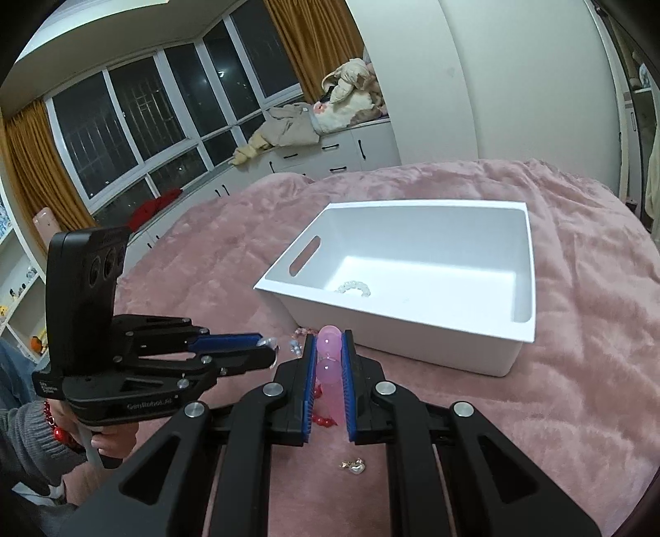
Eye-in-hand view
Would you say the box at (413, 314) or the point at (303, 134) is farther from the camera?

point at (303, 134)

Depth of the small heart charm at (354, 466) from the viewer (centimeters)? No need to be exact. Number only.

18

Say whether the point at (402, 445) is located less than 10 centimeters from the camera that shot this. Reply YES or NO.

YES

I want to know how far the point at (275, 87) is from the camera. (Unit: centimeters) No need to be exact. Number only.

193

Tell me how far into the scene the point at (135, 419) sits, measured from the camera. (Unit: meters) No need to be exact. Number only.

0.08

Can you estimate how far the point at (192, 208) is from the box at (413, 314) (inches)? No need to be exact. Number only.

50

